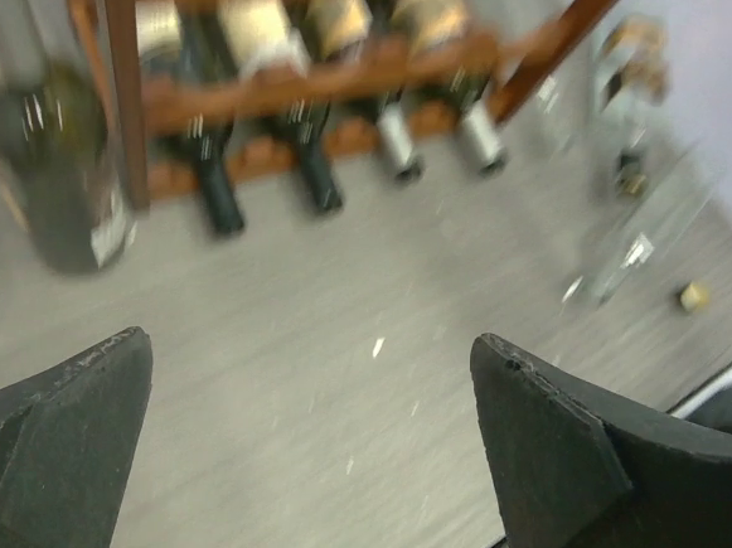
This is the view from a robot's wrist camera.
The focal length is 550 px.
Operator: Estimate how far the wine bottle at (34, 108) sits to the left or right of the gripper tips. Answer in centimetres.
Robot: 14.3 centimetres to the left or so.
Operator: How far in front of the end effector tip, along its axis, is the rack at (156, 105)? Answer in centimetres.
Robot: Roughly 24.3 centimetres.
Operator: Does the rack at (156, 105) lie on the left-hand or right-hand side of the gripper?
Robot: Pretty sure it's left.
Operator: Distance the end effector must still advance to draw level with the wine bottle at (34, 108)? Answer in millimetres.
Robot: Approximately 160 millimetres.
